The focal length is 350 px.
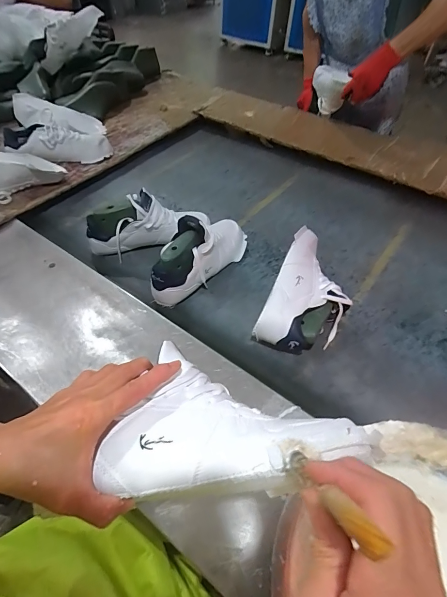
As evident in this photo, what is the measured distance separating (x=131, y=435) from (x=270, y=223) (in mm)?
702

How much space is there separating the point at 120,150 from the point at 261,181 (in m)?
0.433

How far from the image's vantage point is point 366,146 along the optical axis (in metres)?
1.074

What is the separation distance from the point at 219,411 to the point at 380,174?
91.5 cm

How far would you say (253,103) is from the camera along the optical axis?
1.254 m

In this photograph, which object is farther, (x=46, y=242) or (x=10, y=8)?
(x=10, y=8)

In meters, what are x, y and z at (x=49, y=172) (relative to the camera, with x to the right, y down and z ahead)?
(-0.440, -0.321, 0.847)

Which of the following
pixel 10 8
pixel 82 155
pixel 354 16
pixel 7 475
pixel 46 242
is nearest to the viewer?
pixel 7 475

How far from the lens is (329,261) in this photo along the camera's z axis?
792 millimetres

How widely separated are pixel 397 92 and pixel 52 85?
4.040 feet

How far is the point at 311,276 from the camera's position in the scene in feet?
2.146

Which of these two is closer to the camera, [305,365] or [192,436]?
[192,436]

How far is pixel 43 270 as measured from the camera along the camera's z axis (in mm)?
701

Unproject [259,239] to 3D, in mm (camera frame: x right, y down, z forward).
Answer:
(85, -143, 845)

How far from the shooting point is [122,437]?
0.277 m

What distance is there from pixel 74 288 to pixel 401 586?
0.648 metres

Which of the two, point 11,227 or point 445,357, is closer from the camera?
point 445,357

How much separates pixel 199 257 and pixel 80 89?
2.882 ft

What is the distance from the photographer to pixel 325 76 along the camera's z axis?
110.5 centimetres

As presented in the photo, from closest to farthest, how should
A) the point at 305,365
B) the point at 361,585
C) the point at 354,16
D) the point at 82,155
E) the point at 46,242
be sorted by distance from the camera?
the point at 361,585, the point at 305,365, the point at 46,242, the point at 82,155, the point at 354,16

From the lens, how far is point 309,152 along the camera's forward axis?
3.500ft

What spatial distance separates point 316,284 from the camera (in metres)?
0.648

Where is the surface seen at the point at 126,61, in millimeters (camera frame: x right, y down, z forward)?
(-391, -959, 1359)
